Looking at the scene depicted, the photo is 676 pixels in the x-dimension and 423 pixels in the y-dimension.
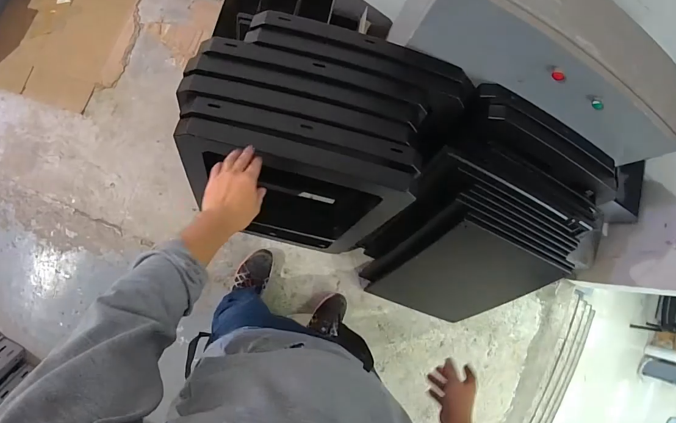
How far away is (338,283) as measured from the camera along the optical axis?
136.5cm

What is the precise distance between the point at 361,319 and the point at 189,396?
1077mm

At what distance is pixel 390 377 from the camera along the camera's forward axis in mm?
1413

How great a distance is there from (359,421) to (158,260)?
10.99 inches

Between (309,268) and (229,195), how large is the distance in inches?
33.82

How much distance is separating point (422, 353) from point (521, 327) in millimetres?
513

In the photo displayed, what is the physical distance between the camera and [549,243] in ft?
3.08

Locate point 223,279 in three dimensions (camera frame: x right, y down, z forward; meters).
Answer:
(-0.399, 0.244, 1.270)

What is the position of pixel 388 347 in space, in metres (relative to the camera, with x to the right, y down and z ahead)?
(0.210, 0.539, 1.421)

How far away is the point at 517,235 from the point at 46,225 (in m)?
1.61

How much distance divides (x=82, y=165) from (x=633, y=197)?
2.24 m

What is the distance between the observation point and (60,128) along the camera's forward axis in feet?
3.83

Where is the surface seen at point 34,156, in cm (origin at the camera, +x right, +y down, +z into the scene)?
(-120.1, -21.1, 113.4)

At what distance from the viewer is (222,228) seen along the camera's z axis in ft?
1.63

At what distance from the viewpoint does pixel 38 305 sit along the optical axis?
1.12 meters

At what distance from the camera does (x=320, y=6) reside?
39.40 inches

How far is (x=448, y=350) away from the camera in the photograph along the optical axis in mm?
1465

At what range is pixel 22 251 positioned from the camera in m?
1.09
